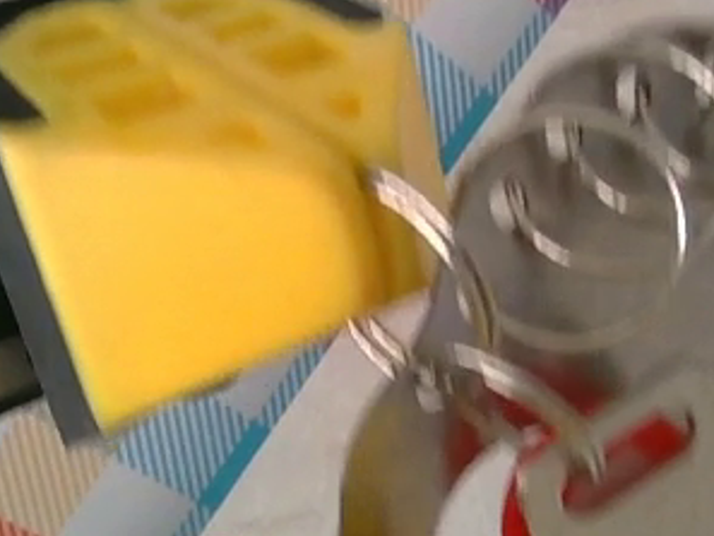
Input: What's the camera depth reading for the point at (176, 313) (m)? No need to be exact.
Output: 0.09
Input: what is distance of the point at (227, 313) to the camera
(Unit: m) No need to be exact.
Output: 0.09
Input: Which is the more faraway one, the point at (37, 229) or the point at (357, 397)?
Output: point at (357, 397)
